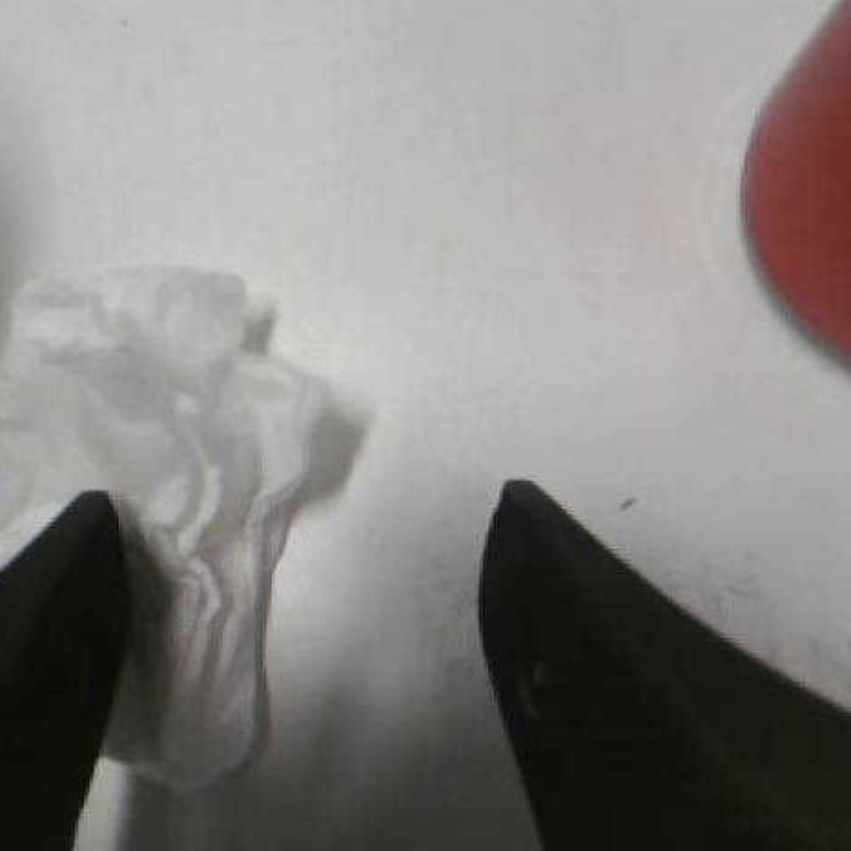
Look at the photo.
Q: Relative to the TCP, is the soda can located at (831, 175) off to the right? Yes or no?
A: yes
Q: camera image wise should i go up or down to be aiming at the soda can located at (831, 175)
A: up
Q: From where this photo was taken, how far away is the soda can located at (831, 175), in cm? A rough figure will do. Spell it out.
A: ten centimetres
